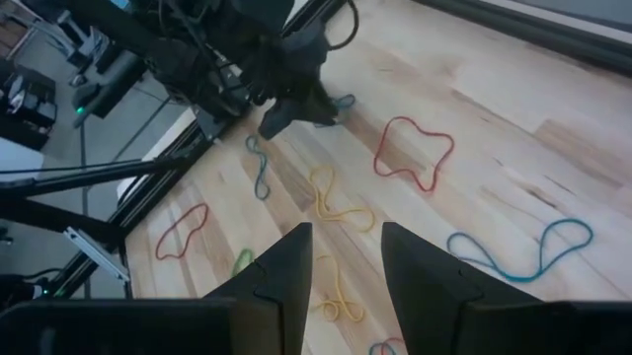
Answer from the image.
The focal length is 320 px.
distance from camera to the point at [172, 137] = 75.5 centimeters
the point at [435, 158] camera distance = 39.3 centimeters
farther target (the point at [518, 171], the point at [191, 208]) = The point at [191, 208]
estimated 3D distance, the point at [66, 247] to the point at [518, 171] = 333.0 centimeters
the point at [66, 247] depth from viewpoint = 266.0 centimeters
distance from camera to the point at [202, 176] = 63.2 centimeters
